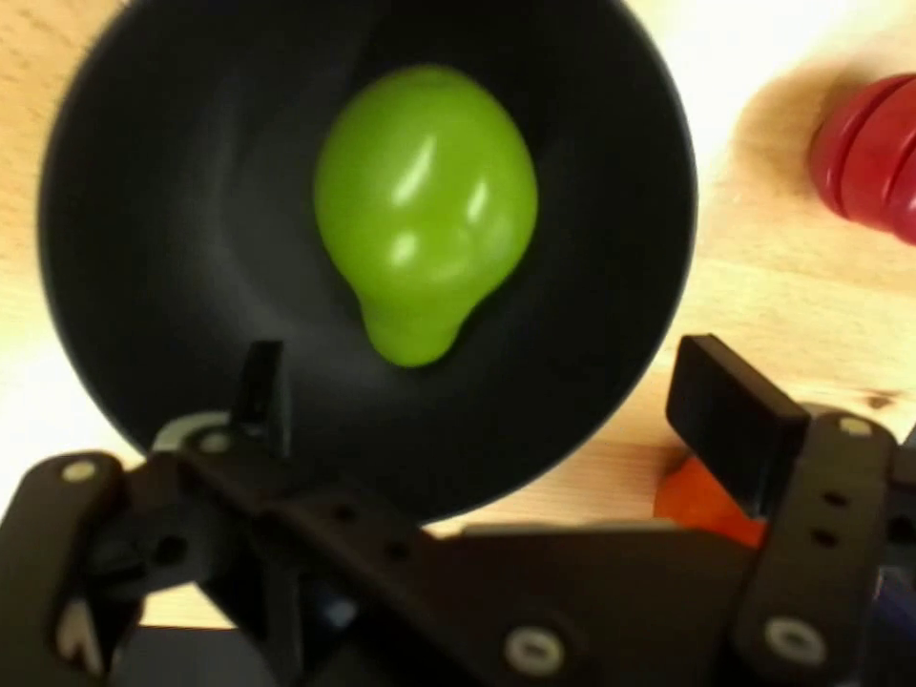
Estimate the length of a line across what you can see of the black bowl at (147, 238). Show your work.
Real span ≈ 16.8 cm
Opposite edges: (41, 260), (688, 260)
Apparent span = 688 - 41 = 647 px
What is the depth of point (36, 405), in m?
0.259
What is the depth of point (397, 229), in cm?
18.6
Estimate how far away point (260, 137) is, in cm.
22.4
